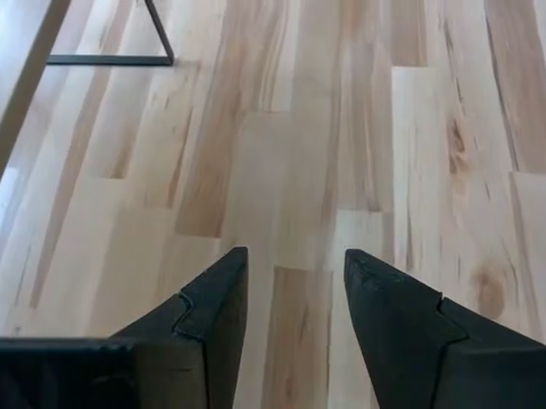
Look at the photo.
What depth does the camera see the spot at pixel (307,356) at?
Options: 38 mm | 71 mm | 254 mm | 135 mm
254 mm
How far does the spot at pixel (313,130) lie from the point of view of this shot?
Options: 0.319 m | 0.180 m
0.319 m
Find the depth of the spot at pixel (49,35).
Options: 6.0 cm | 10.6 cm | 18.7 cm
18.7 cm
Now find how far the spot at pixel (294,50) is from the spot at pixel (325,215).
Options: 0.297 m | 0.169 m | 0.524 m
0.169 m
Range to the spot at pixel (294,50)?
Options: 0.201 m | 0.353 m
0.353 m
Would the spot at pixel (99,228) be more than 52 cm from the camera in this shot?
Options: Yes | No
No
